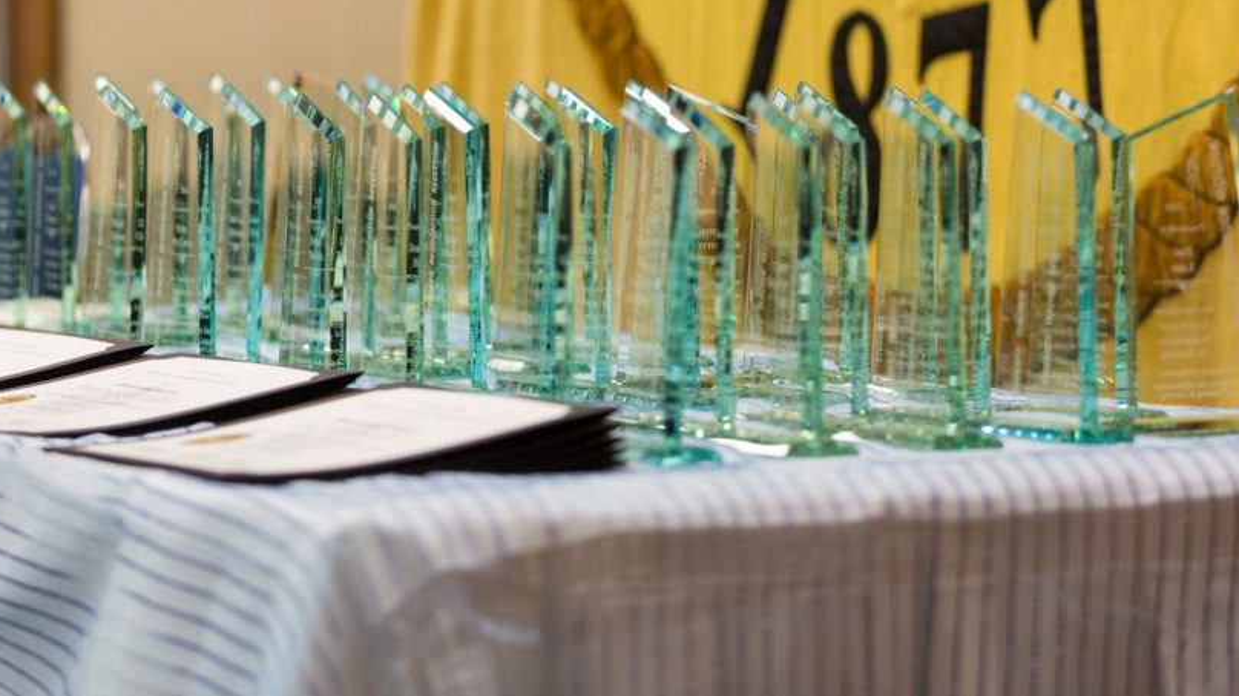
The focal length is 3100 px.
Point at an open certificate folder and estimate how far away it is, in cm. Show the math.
Location: (385, 440)
Edges: (60, 451), (612, 430)
Apparent size = sqrt((612 - 60)^2 + (451 - 430)^2) = 552 px
Physical size: about 30.9 cm
Depth = focal length * physical size / apparent size = 3100 * 30.9 / 552 = 173.5 cm
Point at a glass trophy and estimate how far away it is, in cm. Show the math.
Location: (657, 279)
Edges: (652, 95), (660, 459)
Apparent size = sqrt((660 - 652)^2 + (459 - 95)^2) = 364 px
Physical size: about 21.6 cm
Depth = focal length * physical size / apparent size = 3100 * 21.6 / 364 = 184.0 cm
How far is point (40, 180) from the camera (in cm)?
255.4
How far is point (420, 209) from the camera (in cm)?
206.7
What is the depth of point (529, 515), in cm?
162.4
